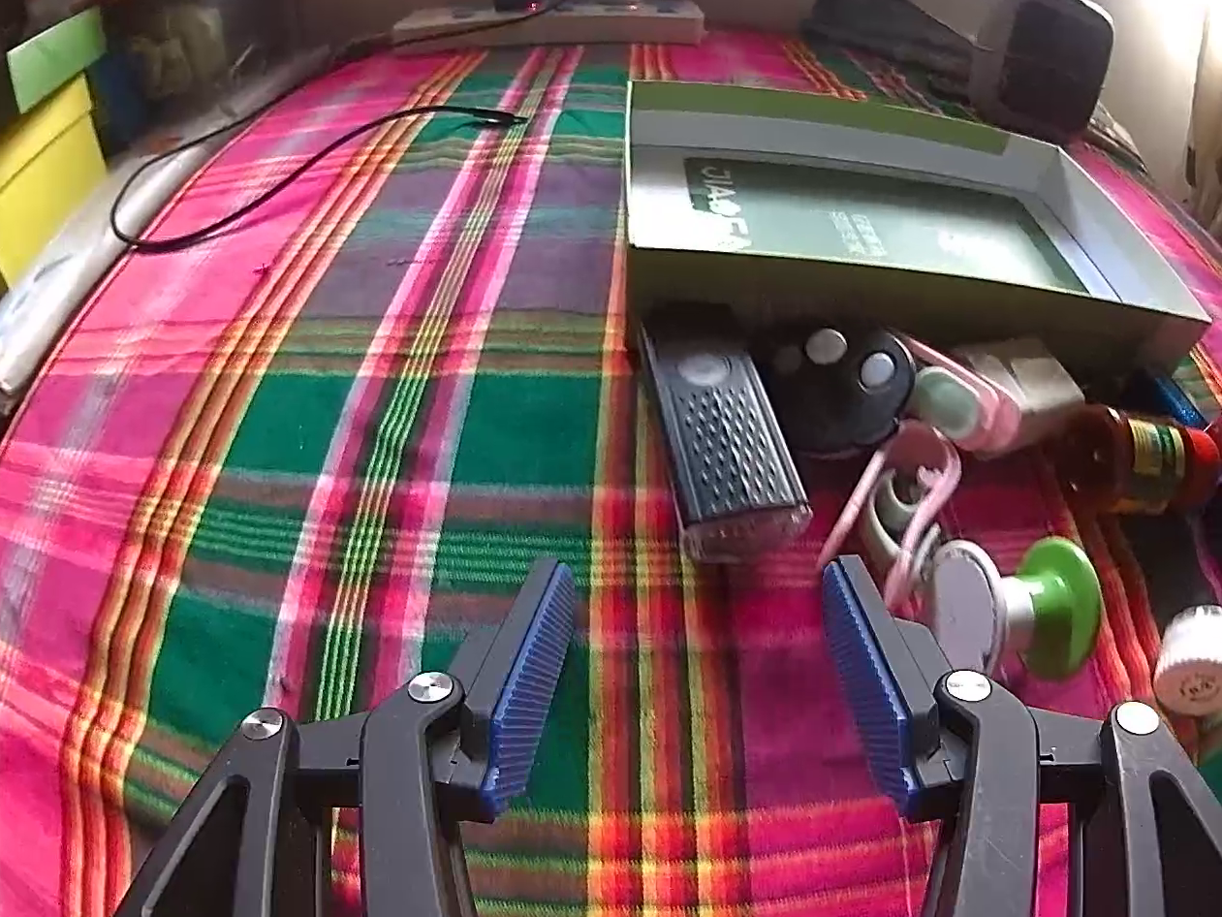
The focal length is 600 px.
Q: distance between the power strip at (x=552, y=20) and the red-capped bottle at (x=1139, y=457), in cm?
Best guess: 47 cm.
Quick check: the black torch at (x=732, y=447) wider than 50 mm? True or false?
false
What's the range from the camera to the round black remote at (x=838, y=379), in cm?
The depth is 15 cm.
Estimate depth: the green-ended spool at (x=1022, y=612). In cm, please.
The depth is 10 cm.
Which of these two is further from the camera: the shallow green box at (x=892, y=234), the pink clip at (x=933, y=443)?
Probably the shallow green box.
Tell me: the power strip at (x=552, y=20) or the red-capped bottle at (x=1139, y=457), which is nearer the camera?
It's the red-capped bottle.
